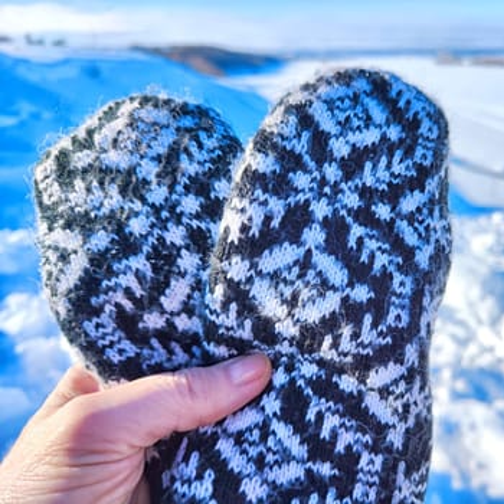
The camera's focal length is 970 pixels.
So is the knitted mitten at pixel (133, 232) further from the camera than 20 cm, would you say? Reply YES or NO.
YES
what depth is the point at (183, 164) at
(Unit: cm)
About 46.6 cm
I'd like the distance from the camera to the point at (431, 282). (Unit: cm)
About 46.1 cm
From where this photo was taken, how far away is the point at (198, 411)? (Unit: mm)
About 419 mm
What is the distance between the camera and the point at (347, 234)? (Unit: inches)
About 17.6 in
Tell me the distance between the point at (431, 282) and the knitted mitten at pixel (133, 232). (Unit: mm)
About 143 mm
